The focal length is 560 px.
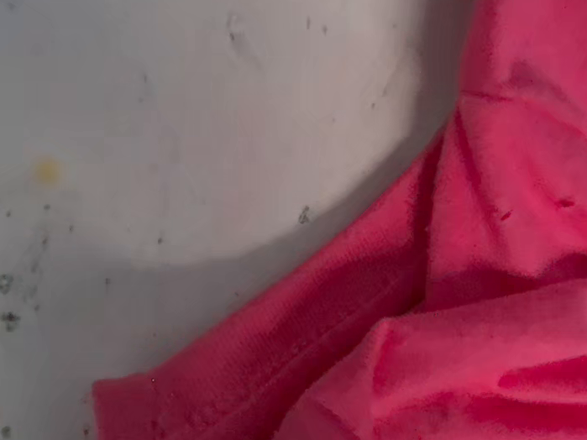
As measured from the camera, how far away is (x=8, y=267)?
0.103 m

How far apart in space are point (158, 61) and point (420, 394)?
8.3 cm

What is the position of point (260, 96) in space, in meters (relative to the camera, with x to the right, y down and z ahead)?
(-0.007, -0.023, 0.122)

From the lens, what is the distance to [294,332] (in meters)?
0.116

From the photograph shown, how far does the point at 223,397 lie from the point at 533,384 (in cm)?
6.9

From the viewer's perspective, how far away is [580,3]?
0.423 feet

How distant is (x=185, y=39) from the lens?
0.383ft

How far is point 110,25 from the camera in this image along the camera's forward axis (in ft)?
0.365

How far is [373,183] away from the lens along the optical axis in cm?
13.2

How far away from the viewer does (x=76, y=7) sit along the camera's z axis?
0.358 ft

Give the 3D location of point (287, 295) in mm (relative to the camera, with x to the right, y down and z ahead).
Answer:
(-2, 16, 117)

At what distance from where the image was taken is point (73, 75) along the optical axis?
0.356 feet

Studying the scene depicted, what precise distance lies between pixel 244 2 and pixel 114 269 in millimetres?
57

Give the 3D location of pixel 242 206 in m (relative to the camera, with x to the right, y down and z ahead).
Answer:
(-0.011, -0.002, 0.120)

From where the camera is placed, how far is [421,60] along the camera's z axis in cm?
13.7

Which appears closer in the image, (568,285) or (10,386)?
(10,386)

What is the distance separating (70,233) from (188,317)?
0.028 meters

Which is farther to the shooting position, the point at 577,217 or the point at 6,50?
the point at 577,217

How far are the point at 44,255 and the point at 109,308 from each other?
0.60 inches
